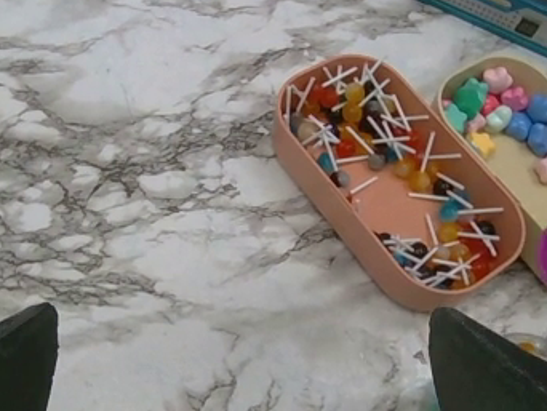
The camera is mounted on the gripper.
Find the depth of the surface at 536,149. 19.0 inches
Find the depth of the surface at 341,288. 16.3 inches
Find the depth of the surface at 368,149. 17.8 inches
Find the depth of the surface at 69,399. 14.0 inches
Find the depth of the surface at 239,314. 15.6 inches
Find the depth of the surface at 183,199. 17.0 inches
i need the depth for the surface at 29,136 17.3 inches
